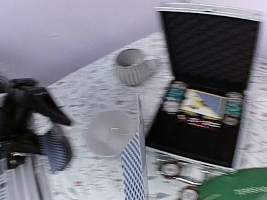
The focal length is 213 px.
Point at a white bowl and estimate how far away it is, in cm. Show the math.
Location: (111, 131)
Edges: (94, 153), (124, 111)
Apparent span = sqrt((124 - 94)^2 + (153 - 111)^2) = 52 px
Real span: about 11.1 cm
Distance = focal length * real span / apparent span = 213 * 11.1 / 52 = 45.5 cm
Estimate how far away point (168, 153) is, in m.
0.416
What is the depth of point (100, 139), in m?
0.468
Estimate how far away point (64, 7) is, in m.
0.595
